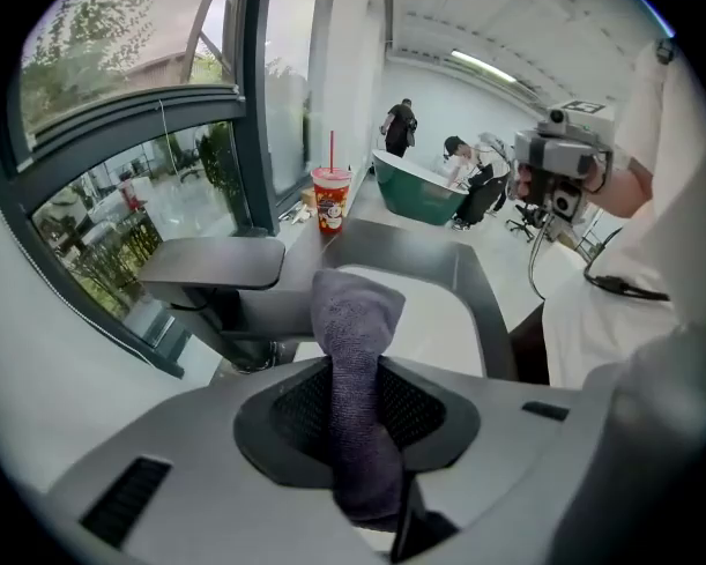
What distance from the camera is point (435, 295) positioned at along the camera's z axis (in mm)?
338

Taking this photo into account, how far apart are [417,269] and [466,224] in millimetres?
2372

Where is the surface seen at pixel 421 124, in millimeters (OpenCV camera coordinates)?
(1463, -3331, 2731)

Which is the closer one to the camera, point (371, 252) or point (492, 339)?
point (492, 339)

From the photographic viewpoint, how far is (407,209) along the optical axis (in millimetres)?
2007

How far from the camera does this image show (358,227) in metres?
0.447

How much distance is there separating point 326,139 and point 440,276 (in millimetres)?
1395

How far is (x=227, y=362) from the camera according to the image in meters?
0.198

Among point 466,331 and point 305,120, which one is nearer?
point 466,331

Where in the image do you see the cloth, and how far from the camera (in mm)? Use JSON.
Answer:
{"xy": [356, 329], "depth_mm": 106}

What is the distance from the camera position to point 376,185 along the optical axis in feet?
8.581

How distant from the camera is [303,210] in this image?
105.4 cm

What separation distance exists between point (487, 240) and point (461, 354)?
2.669m

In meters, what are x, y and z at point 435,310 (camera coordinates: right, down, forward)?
(0.157, 0.054, 0.315)

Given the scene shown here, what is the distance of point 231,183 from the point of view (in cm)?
65.4

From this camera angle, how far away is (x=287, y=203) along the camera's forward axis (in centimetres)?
106.7

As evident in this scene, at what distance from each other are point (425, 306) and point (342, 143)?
1445mm

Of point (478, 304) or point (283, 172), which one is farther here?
point (283, 172)
